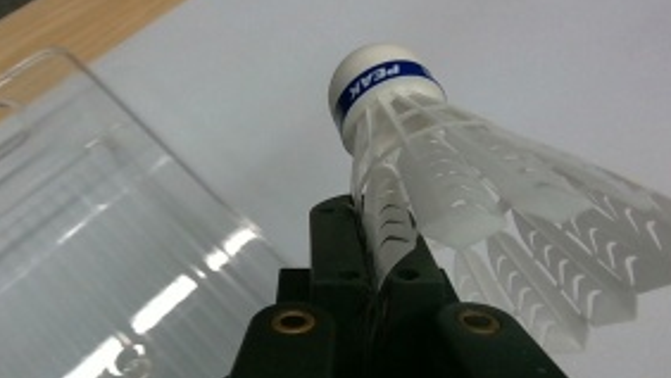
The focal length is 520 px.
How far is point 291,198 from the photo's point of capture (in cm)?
30.6

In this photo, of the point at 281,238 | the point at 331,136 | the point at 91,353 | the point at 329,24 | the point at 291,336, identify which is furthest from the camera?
the point at 329,24

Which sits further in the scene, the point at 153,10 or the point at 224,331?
the point at 153,10

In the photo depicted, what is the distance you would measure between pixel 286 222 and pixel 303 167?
1.49 inches

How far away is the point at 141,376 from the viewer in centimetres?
25.2

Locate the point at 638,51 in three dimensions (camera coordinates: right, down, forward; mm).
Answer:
(215, -97, 384)

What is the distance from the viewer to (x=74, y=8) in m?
0.384

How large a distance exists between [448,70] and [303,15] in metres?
0.108

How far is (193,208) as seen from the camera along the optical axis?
11.70 inches

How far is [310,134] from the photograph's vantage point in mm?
328

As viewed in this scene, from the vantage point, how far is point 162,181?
11.92 inches

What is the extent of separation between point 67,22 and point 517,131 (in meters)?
0.328

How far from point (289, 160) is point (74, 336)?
6.11 inches

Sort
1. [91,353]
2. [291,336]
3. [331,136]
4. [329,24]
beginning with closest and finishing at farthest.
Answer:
[291,336] → [91,353] → [331,136] → [329,24]

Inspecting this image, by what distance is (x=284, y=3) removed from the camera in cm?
37.5

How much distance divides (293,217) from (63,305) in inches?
5.29

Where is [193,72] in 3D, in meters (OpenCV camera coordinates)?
(-0.094, -0.076, 0.341)

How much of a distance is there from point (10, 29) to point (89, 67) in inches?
3.64

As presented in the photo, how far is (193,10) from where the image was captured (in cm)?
36.5

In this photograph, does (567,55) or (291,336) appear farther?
(567,55)

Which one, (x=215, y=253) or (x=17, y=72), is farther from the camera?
(x=17, y=72)

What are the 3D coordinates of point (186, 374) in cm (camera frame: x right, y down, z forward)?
(-7.6, 9.5, 25.5)

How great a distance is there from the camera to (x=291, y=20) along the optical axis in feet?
1.210
